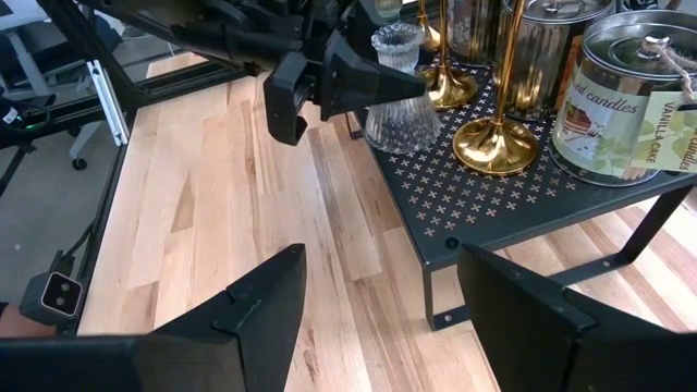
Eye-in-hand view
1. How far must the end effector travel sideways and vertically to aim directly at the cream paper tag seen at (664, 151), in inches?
6.8 inches to the right and 0.3 inches up
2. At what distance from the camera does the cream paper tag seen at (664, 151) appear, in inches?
Approximately 8.1 inches
